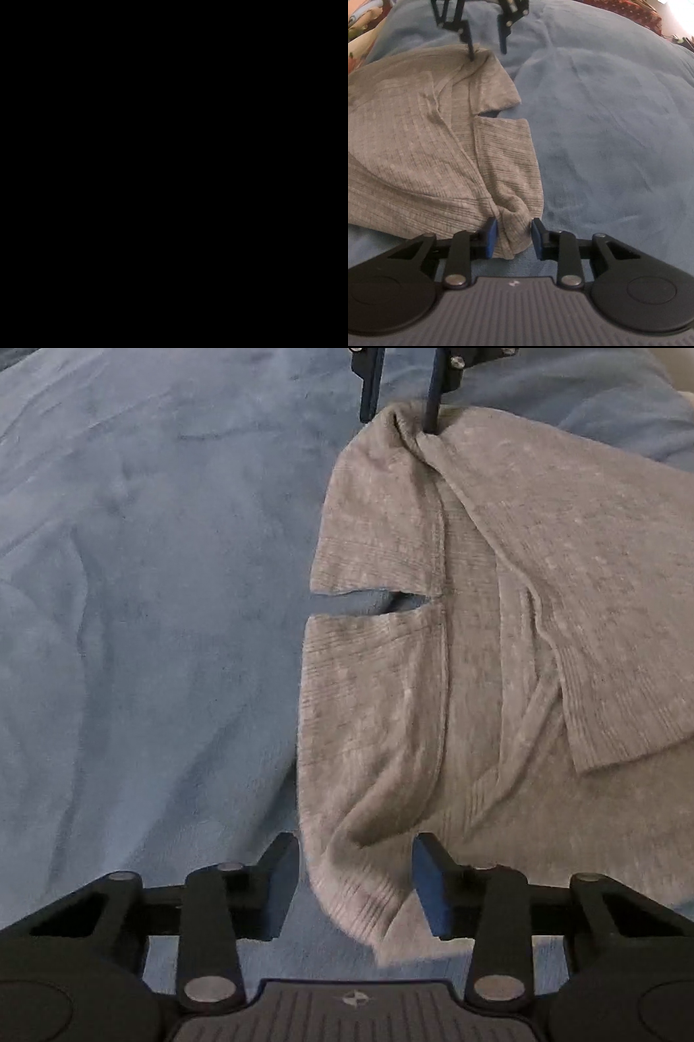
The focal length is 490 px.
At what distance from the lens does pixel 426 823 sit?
0.170 metres

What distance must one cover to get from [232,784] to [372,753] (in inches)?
2.59

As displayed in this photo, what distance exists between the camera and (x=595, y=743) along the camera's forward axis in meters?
0.163

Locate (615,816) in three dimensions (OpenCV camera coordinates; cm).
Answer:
(9.7, 4.3, 15.5)

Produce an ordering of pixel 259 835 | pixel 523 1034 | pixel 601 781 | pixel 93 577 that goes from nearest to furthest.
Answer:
pixel 523 1034, pixel 601 781, pixel 259 835, pixel 93 577

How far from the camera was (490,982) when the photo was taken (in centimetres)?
5.8

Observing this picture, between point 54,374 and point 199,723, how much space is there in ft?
1.379

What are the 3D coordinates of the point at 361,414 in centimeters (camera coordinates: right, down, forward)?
(0.8, -16.7, 25.8)

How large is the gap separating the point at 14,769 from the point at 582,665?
27.3 cm

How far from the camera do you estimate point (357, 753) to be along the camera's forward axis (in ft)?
0.566

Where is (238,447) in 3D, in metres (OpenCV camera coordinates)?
(-0.067, -0.153, 0.271)

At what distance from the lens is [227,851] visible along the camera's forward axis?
7.47 inches

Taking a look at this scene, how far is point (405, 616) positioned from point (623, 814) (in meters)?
0.116

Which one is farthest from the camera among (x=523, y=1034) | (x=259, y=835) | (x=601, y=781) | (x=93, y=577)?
(x=93, y=577)

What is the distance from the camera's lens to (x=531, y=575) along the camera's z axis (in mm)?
199

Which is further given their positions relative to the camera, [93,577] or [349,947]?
[93,577]

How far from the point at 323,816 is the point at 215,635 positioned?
108mm

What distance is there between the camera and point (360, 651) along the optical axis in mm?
196

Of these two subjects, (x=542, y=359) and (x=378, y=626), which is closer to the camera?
(x=378, y=626)

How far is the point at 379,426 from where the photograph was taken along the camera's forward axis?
0.780 ft

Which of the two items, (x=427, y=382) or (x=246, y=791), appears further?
(x=427, y=382)

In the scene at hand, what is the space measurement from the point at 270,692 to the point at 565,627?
0.419 feet

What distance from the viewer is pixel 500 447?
8.95 inches
